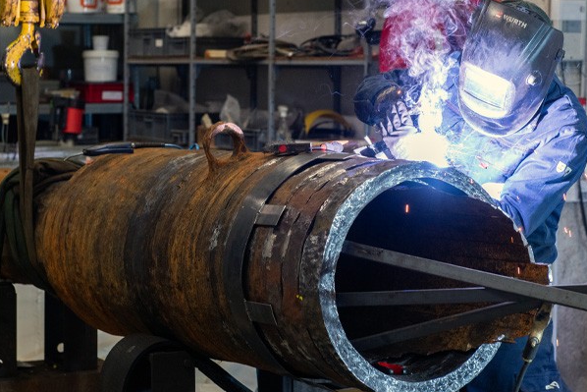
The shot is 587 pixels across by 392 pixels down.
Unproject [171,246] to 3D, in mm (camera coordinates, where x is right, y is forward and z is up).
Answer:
(-213, 1940, -87)

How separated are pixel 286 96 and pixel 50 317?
4.01 metres

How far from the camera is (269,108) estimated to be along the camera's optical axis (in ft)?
20.1

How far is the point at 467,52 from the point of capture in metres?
2.93

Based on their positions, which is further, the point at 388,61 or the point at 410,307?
the point at 388,61

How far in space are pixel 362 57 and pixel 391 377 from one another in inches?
151

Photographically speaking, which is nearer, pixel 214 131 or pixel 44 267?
pixel 214 131

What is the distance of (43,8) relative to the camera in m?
2.55

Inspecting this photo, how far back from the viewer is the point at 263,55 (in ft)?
20.2

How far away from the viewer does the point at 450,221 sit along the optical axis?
6.63 feet

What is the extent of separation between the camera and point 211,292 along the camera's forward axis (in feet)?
5.96

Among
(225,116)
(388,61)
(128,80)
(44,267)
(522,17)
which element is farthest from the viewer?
(128,80)

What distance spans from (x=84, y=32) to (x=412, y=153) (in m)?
6.15

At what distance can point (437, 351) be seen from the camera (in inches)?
76.0

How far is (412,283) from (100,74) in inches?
240

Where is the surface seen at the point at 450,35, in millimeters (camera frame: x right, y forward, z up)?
(476, 3372, 487)

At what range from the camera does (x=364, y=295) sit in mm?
1733

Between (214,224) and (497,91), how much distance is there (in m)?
1.23

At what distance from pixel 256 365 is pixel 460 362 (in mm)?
342

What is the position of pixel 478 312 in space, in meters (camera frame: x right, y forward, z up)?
(0.29, 1.75, -0.18)

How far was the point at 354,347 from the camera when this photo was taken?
1.73m

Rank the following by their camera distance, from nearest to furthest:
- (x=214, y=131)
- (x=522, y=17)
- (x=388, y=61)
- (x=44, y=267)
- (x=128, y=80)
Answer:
(x=214, y=131) < (x=44, y=267) < (x=522, y=17) < (x=388, y=61) < (x=128, y=80)

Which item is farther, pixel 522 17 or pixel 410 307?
pixel 522 17
